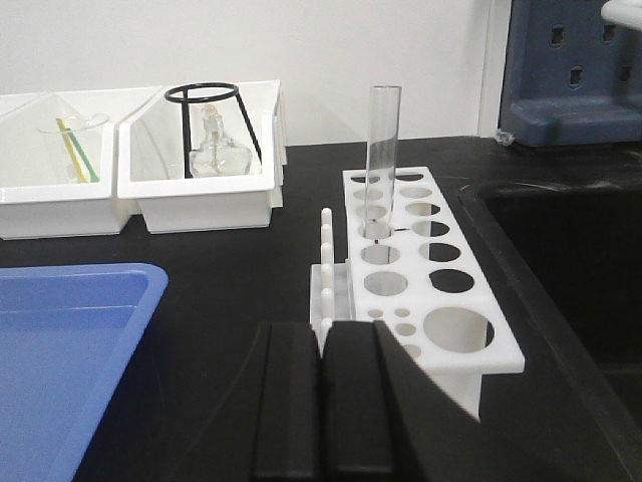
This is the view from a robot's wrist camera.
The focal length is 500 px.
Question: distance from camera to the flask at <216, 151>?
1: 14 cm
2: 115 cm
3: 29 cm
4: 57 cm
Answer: 4

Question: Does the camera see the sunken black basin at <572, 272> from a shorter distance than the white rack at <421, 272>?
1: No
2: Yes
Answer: 1

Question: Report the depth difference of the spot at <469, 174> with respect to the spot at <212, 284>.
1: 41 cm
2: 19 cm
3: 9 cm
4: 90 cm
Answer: 2

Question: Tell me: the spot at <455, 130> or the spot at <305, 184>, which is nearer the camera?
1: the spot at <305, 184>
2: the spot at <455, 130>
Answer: 1

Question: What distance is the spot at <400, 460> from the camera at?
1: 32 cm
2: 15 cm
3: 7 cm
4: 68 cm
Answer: 3

